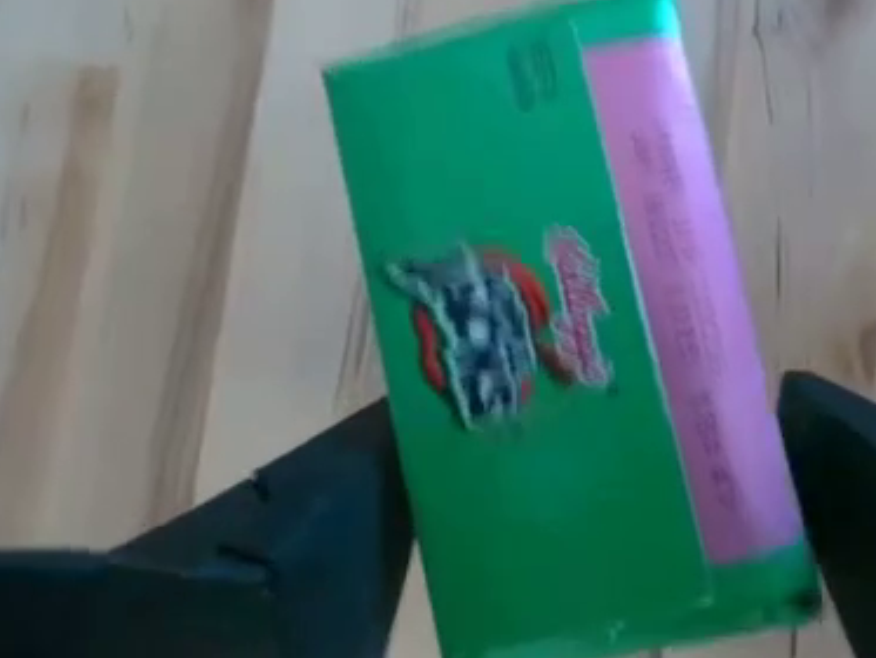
the box at [593, 440] width, estimated: 0.039m
max dimension of the box at [593, 440]: 0.069m
the box at [593, 440] observed depth: 0.079m
